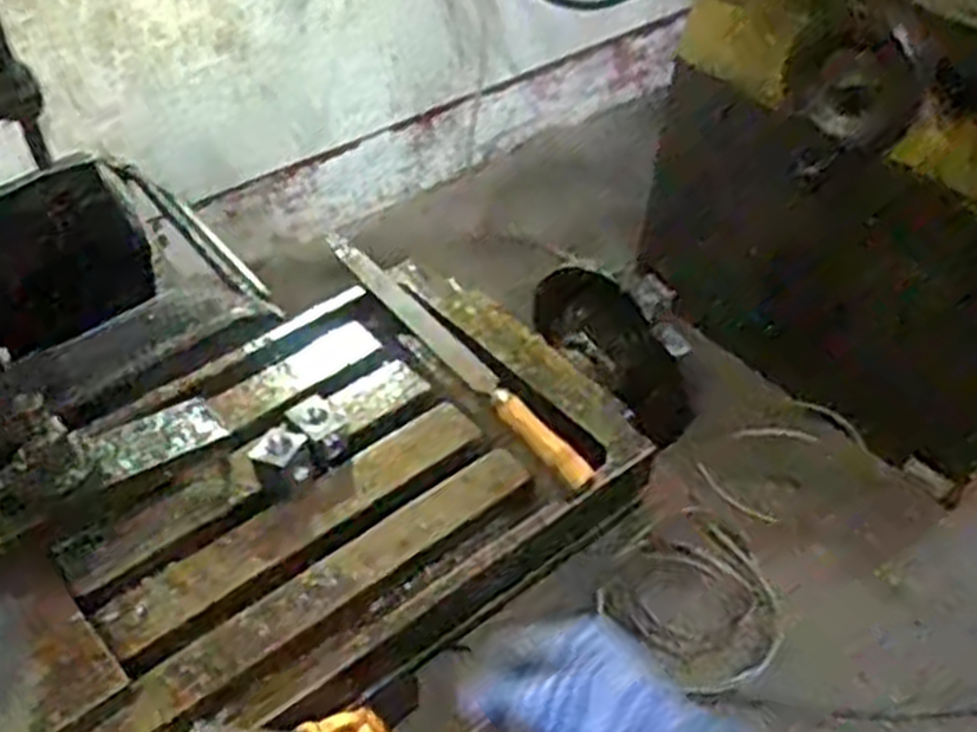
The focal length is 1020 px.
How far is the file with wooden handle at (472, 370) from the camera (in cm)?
66.9
